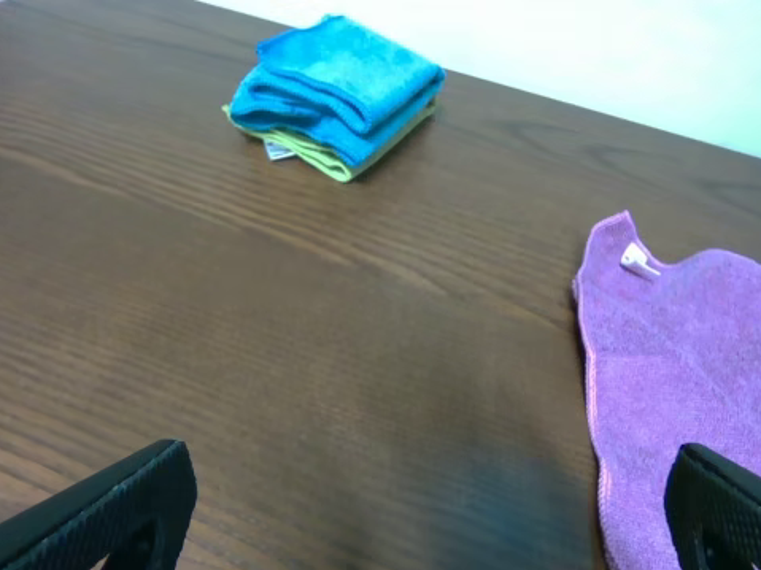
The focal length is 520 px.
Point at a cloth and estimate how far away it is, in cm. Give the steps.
Location: (339, 86)
Edges: (259, 55), (402, 126)
Size in the image = √((402 - 259)² + (126 - 55)²) = 160 px
True size ≈ 11.4 cm
Distance = focal length × true size / size in the image = 520 × 11.4 / 160 = 37.0 cm
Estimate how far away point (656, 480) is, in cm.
25.6
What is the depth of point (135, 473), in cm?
7.8
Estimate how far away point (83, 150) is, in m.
0.363
